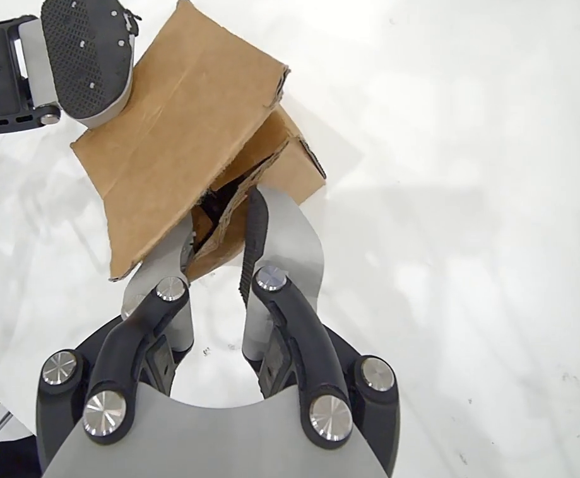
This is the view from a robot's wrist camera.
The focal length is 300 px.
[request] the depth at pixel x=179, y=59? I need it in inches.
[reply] 4 in
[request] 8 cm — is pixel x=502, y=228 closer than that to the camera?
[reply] No
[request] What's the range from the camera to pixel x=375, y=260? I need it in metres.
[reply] 0.17 m
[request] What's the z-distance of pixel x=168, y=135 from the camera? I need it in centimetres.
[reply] 10 cm
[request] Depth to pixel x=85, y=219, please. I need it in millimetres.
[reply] 205 mm
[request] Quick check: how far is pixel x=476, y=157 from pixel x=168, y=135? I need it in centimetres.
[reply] 15 cm
